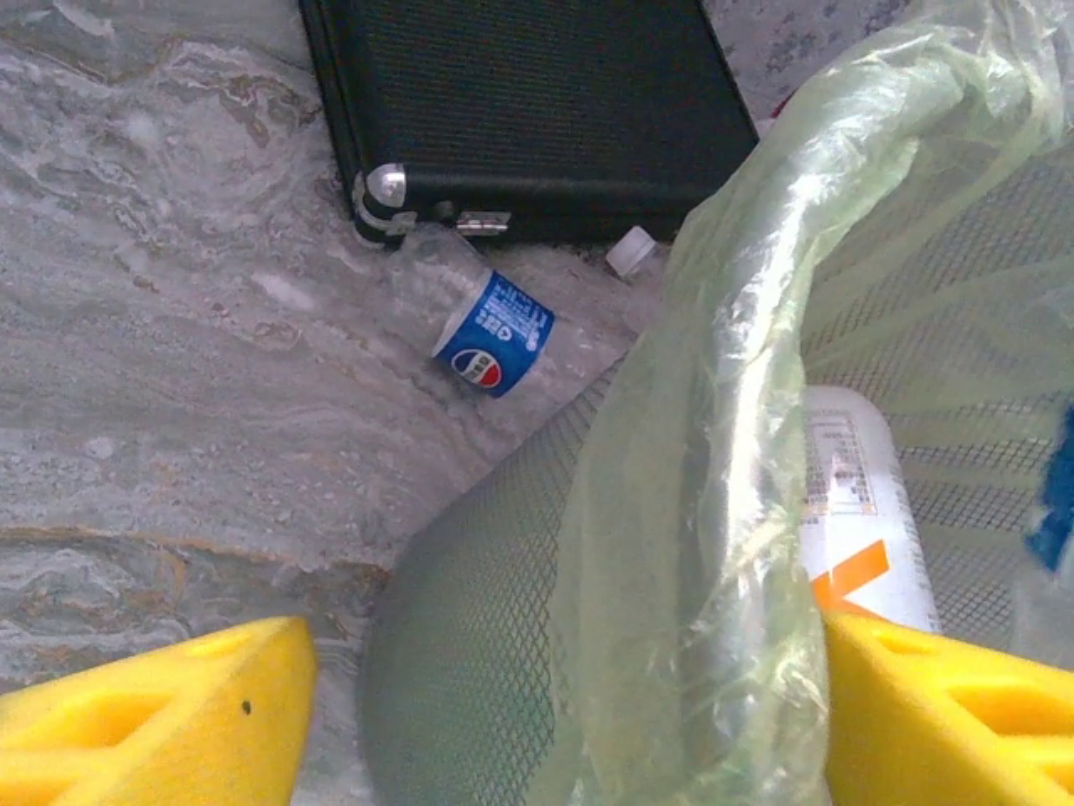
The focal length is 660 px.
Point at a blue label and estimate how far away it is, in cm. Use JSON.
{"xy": [497, 343], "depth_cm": 33.3}
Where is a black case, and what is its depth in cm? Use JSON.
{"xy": [561, 121], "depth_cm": 39.1}
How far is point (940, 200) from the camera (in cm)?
15.8
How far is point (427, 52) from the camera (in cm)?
35.9
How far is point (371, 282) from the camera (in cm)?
36.9
